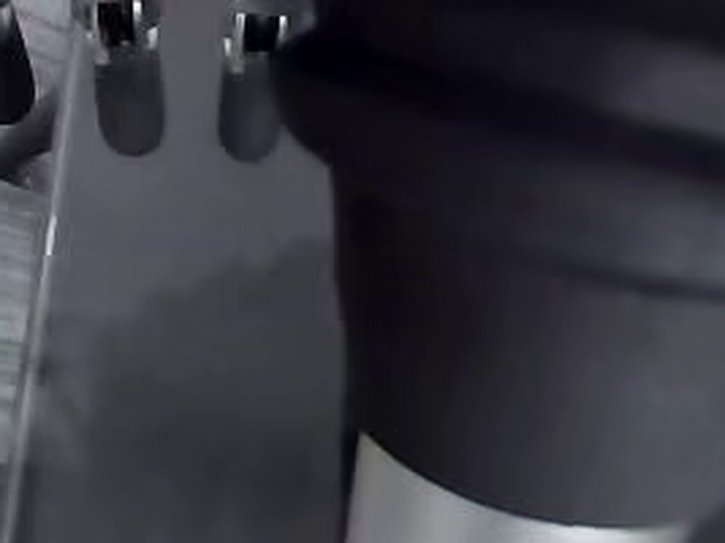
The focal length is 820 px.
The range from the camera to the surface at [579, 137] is 6 centimeters.
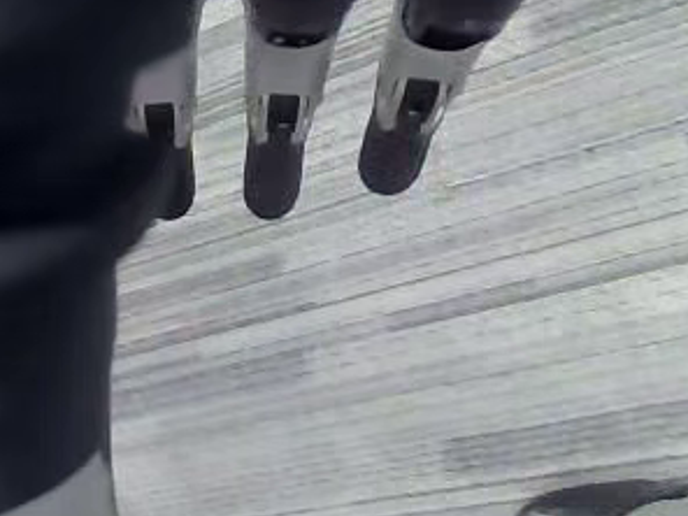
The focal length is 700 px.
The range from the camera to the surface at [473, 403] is 62 centimeters.
